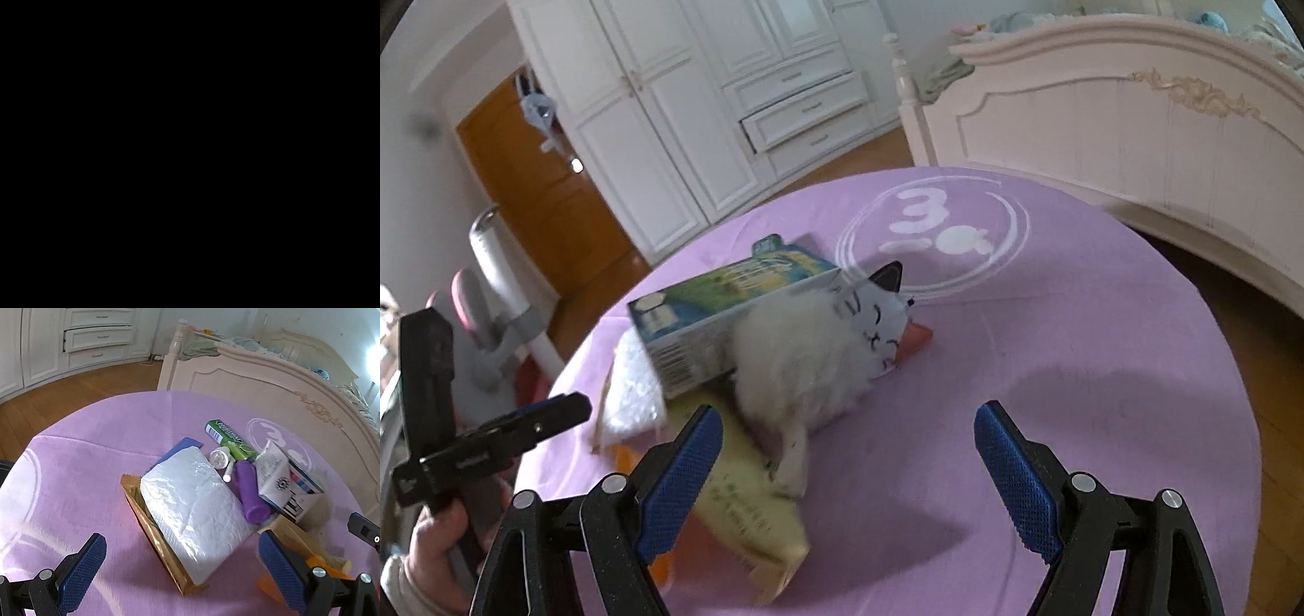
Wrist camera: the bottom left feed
The gold wrapper at (156, 540) is how far from the camera?
Answer:
about 12.6 cm
From where the camera sits, does the spot at (240, 509) lie nearer than the spot at (166, 509)? Return a boolean.
Answer:
false
What's the range from the camera to the spot at (195, 589)?
Answer:
about 11.8 cm
distance camera the spot at (289, 559)
Answer:
about 7.5 cm
Which of these two is further from the camera: the spot at (275, 488), the spot at (139, 364)?
Answer:
the spot at (139, 364)
